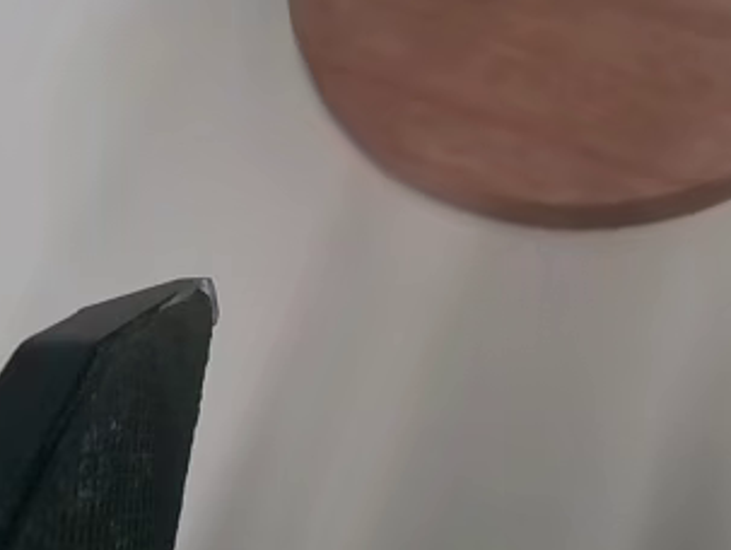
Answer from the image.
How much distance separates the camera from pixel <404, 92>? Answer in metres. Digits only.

0.210

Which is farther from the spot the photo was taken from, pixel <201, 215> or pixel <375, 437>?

pixel <201, 215>

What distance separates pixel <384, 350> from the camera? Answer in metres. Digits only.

0.191

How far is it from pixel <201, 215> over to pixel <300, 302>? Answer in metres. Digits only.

0.033

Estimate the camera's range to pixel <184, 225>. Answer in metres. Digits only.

0.215

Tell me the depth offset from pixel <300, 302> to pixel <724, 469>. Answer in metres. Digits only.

-0.034

